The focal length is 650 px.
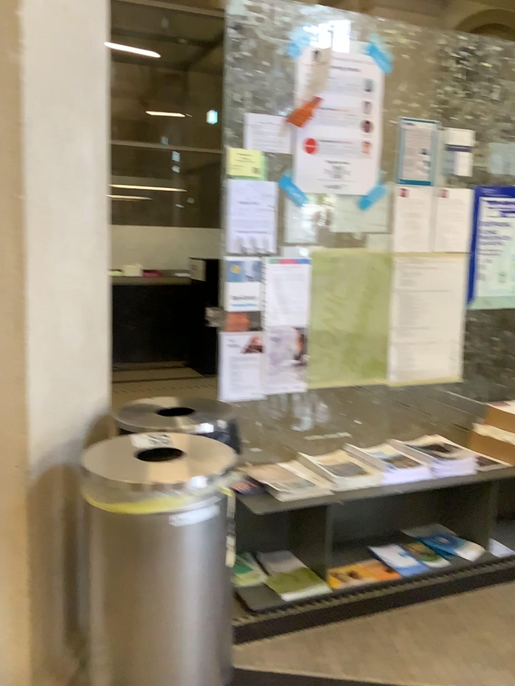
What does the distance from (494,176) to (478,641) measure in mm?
2063

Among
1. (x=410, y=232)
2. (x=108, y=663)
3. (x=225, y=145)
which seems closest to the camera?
(x=108, y=663)

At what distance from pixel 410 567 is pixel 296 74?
2133 millimetres

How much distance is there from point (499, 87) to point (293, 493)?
7.05ft

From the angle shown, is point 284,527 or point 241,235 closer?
point 241,235

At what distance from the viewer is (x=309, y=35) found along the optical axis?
2.67 m

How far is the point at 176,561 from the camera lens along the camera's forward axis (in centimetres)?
144

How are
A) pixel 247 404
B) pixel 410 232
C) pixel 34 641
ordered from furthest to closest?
pixel 410 232 → pixel 247 404 → pixel 34 641

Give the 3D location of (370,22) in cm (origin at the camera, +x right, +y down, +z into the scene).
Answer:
(49, -138, 278)

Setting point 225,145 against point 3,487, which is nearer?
point 3,487

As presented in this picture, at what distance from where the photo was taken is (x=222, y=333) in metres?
2.75

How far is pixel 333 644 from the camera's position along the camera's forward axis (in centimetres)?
238

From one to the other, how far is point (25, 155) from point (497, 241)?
246cm

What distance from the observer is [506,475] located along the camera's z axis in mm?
3107

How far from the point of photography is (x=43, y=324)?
1594 millimetres

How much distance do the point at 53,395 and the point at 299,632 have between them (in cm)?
140

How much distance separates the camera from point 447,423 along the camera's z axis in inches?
132

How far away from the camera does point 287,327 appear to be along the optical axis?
112 inches

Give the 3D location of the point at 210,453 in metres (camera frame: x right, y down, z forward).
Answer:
(-0.12, 0.27, 1.63)

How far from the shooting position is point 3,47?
142 cm

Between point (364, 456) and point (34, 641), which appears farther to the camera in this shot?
point (364, 456)

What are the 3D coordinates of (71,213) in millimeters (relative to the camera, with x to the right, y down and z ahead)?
(-497, -346, 1732)

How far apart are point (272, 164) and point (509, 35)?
1.36 m
